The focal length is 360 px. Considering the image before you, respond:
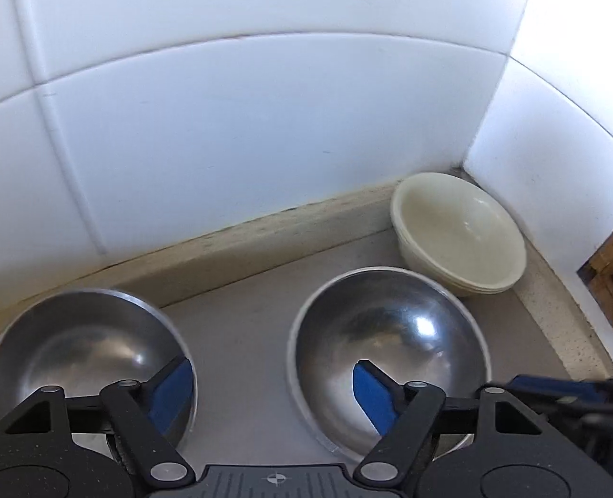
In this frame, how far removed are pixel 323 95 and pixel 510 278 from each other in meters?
0.18

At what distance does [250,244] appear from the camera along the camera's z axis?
0.23 meters

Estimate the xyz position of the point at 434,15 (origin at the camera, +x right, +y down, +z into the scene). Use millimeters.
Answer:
(80, -143, 172)

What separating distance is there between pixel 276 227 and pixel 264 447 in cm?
14.1

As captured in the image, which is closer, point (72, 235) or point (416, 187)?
point (72, 235)

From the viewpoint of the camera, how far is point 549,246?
0.26m

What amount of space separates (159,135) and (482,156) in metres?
0.28

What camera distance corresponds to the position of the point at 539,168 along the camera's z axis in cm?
25.2

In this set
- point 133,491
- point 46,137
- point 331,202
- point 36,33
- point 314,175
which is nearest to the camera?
point 133,491

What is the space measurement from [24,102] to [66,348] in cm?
13.5

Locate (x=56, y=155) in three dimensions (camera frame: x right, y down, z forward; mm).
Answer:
(-111, -46, 128)

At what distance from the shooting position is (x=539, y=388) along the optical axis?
14.2cm

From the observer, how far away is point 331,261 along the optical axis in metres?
0.28

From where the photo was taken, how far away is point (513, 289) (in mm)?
291

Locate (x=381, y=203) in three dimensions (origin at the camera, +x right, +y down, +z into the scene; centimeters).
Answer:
(6.0, -3.6, 27.7)

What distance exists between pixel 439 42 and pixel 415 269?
0.17 metres

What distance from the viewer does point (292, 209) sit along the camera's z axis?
0.816 feet

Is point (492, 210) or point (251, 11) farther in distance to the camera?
point (492, 210)

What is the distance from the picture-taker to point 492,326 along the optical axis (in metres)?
0.26

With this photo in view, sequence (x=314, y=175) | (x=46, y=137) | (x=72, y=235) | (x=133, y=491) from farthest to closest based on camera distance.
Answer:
(x=314, y=175)
(x=72, y=235)
(x=46, y=137)
(x=133, y=491)

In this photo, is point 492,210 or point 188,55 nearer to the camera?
point 188,55

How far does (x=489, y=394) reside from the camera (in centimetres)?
8.9

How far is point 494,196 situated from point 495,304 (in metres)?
0.10
